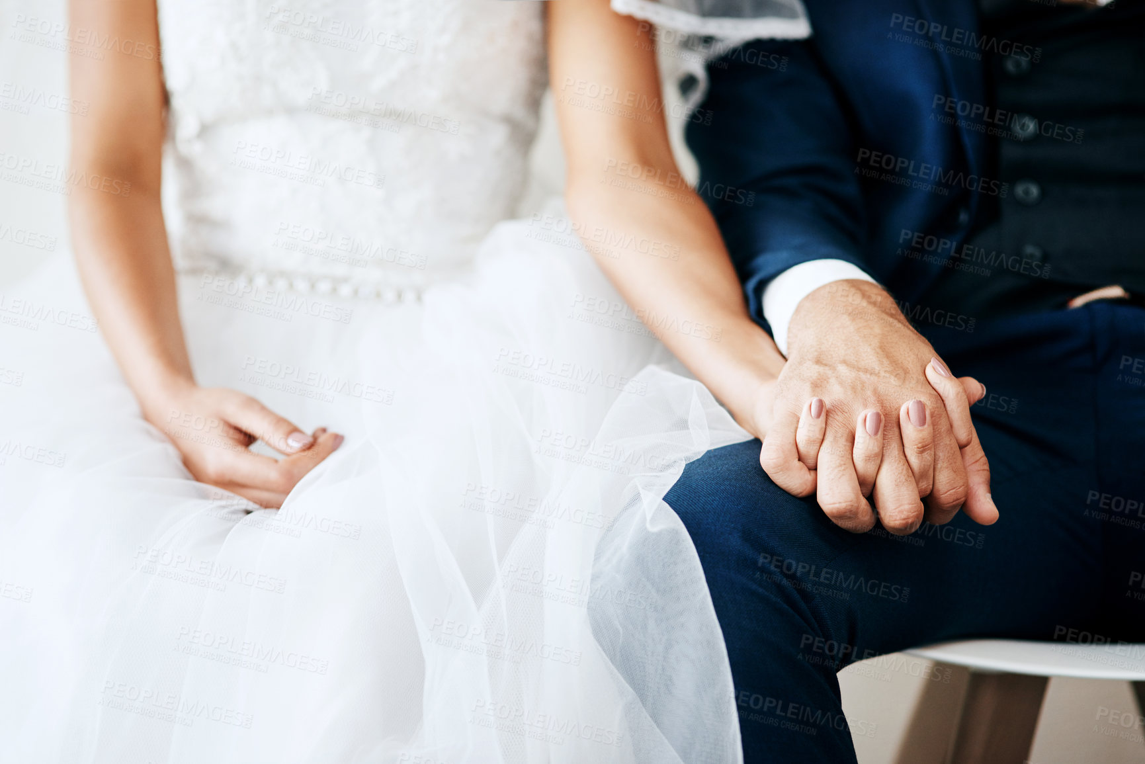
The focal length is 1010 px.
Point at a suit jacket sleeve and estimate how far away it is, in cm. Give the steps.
Pixel: (778, 162)
Endpoints: (761, 42), (765, 324)
Size in pixels = sqrt((765 - 761)^2 + (324 - 42)^2) = 282 px
Real size: about 22.3 cm
Depth = focal length * real size / size in pixels = 1010 * 22.3 / 282 = 79.9 cm
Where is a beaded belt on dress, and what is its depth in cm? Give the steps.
Pixel: (309, 283)
Endpoints: (178, 272), (421, 292)
Size in pixels = sqrt((421 - 178)^2 + (292 - 272)^2) = 244 px
Real size: about 18.4 cm
Depth = focal length * real size / size in pixels = 1010 * 18.4 / 244 = 76.2 cm
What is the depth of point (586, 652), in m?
0.490
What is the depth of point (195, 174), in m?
0.763
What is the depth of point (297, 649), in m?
0.497
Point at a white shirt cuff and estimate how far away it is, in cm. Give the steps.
Pixel: (800, 289)
Endpoints: (764, 317), (845, 260)
Size in pixels = sqrt((845 - 764)^2 + (317 - 260)^2) = 99 px
Real size: about 6.5 cm
Depth = focal length * real size / size in pixels = 1010 * 6.5 / 99 = 66.3 cm
